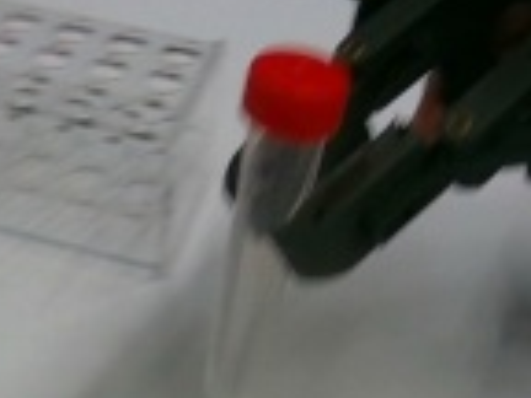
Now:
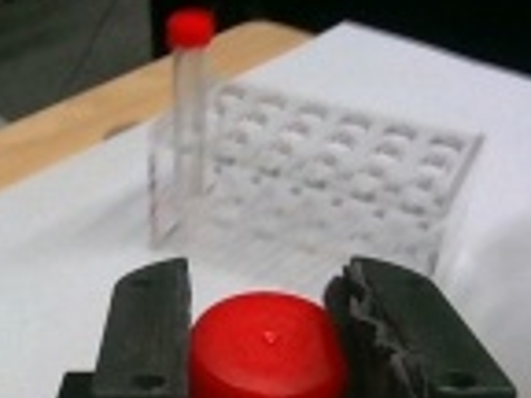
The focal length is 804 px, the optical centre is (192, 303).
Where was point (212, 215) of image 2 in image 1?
out of view
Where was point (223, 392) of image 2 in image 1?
on the gripper
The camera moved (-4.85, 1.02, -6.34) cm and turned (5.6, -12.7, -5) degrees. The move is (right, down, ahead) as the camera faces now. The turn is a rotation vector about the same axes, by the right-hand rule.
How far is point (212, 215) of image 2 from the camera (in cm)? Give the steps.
In image 1: out of view, so can't triangulate
Depth by eye ≈ 42.4 cm
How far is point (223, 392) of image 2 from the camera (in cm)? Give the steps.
In image 1: it moves with the camera, so can't triangulate
Depth by eye ≈ 8.9 cm
